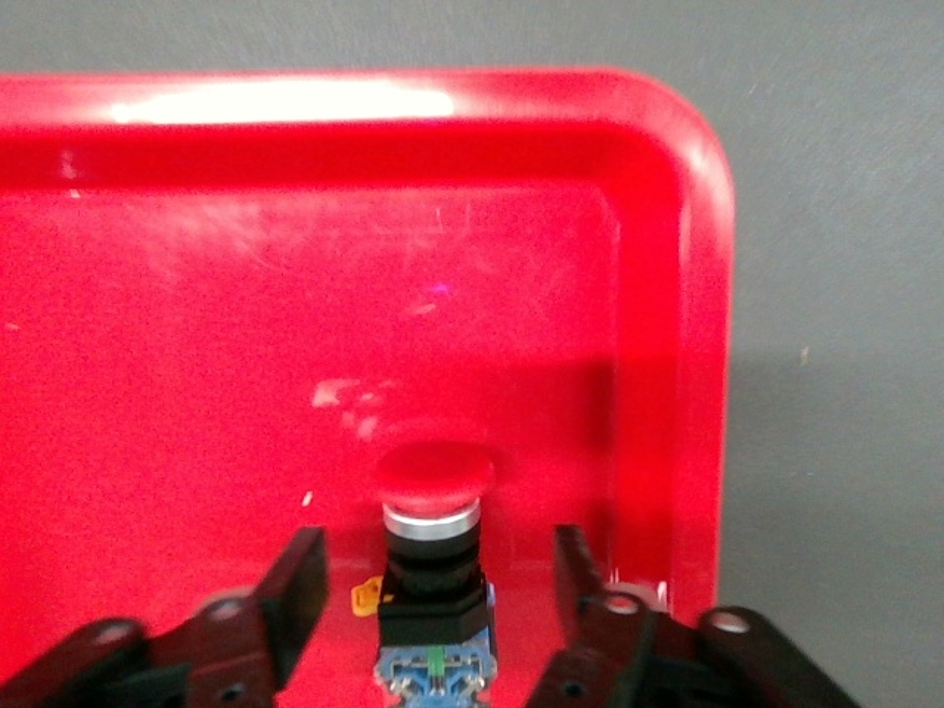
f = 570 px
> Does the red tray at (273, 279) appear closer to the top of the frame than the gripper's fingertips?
yes
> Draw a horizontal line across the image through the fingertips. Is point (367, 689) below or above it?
below
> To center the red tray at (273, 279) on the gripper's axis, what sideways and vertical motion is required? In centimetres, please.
left by 5.2 cm, up by 8.6 cm
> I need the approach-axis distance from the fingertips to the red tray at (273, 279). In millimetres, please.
19 mm
